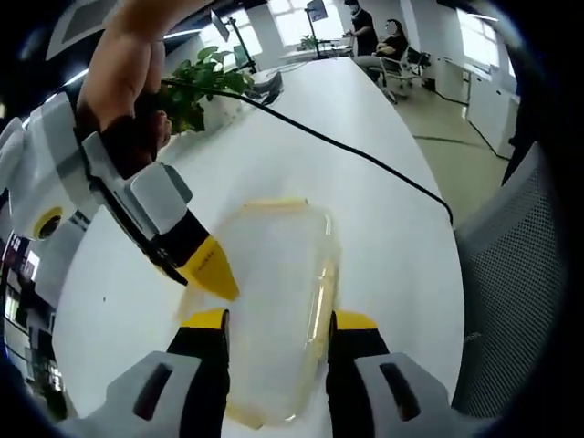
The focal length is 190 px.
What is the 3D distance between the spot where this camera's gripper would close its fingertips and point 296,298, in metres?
0.07

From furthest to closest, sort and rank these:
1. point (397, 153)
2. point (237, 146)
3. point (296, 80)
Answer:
1. point (296, 80)
2. point (237, 146)
3. point (397, 153)

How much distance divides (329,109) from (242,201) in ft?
1.12

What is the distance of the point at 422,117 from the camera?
1710mm

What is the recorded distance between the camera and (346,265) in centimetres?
19.8

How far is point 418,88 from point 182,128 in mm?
3903

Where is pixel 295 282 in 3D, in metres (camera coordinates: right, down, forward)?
(0.011, 0.066, 0.203)

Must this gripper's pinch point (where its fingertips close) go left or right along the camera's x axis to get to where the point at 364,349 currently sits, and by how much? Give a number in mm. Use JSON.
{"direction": "right", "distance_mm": 37}

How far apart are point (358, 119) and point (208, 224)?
37.9 cm

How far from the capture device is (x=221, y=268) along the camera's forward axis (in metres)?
0.11

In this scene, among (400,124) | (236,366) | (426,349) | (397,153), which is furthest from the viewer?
(400,124)

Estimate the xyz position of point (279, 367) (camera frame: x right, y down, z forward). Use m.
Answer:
(-0.006, 0.143, 0.149)

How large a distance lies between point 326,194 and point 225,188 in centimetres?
18.2

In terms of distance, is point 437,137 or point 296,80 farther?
point 437,137

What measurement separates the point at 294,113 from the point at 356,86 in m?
0.30

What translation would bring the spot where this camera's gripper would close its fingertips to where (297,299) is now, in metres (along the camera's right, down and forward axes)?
(0.015, 0.031, 0.066)

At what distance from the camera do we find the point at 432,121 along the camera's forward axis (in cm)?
160.7

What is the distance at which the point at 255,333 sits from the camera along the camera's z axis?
17.7 centimetres

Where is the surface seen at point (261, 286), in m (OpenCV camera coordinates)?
(-0.027, 0.074, 0.209)

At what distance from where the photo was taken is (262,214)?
275 millimetres

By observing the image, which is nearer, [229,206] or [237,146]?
[229,206]

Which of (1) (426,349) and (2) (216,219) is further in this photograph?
(2) (216,219)

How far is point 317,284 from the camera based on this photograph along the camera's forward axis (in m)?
0.20

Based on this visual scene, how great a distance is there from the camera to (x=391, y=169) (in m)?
0.26

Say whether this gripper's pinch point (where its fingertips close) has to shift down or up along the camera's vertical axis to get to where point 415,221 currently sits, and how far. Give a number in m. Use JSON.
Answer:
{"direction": "up", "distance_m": 0.050}

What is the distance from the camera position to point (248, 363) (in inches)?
6.19

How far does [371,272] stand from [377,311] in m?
0.04
